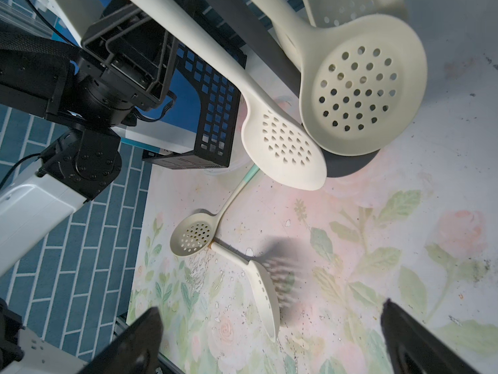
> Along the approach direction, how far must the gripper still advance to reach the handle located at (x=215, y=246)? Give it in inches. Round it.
12 inches
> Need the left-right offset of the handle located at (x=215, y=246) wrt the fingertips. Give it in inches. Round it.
4 inches left
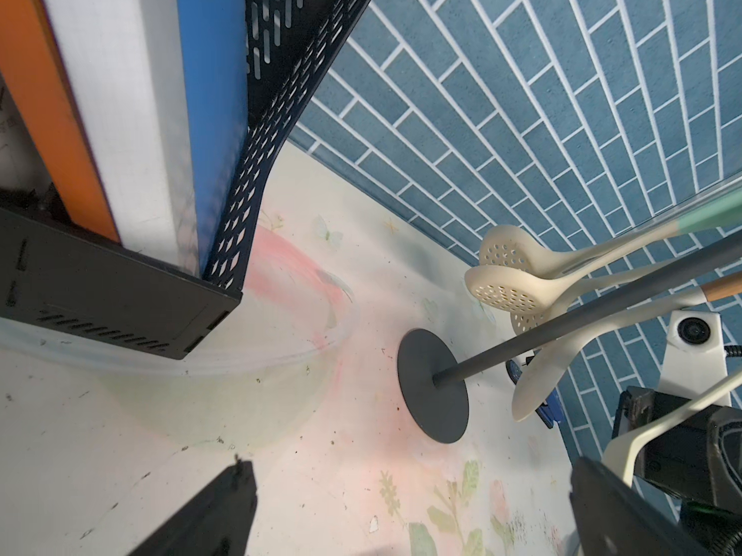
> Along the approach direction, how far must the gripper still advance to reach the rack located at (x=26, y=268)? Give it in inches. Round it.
3 inches
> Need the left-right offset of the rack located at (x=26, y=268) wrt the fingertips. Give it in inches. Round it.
7 inches left
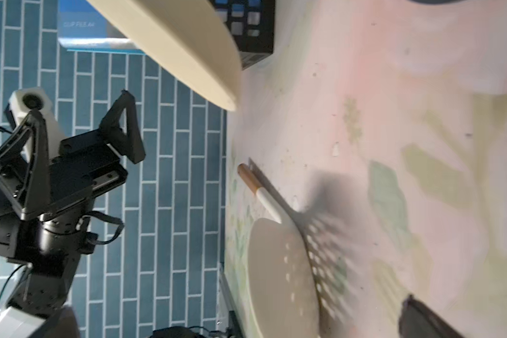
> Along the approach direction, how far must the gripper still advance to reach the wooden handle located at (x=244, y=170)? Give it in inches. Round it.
14 inches
